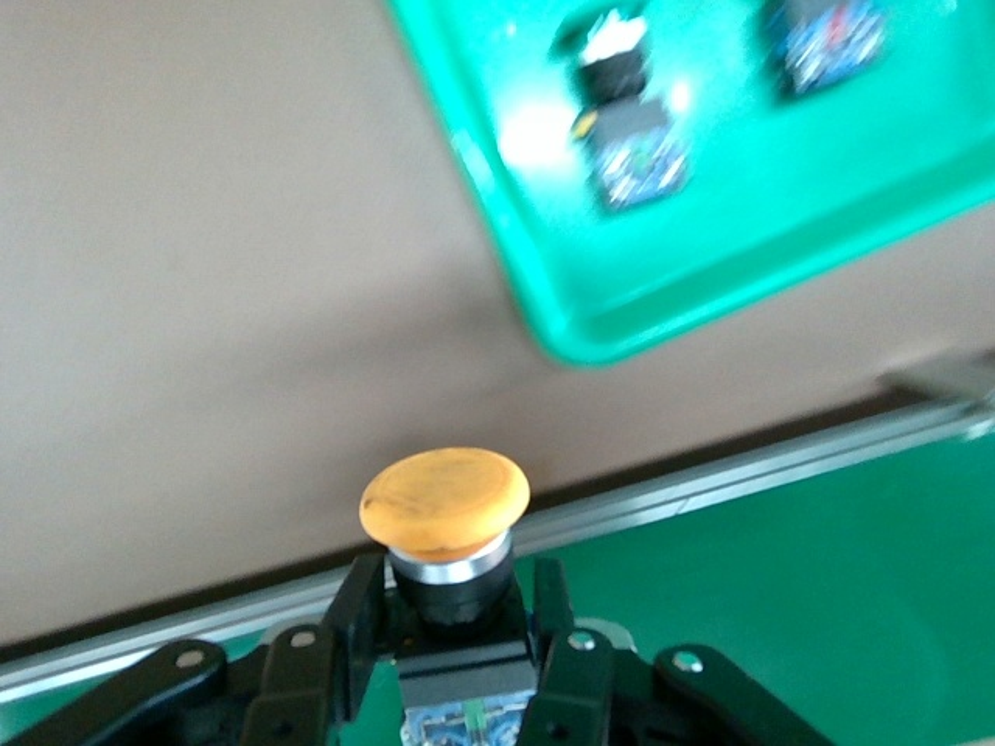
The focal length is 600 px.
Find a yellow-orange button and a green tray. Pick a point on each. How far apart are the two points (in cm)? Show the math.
Yellow-orange button: at (440, 504), depth ≈ 13.4 cm
Green tray: at (802, 185), depth ≈ 27.6 cm
Difference in the image plane ≈ 19.2 cm
Depth difference = 27.6 - 13.4 = 14.2 cm
Straight-line distance = sqrt(difference in the image plane^2 + depth difference^2) = sqrt(19.2^2 + 14.2^2) = 23.9 cm
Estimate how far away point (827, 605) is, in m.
0.25
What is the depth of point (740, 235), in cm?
28.2
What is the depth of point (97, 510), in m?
0.32
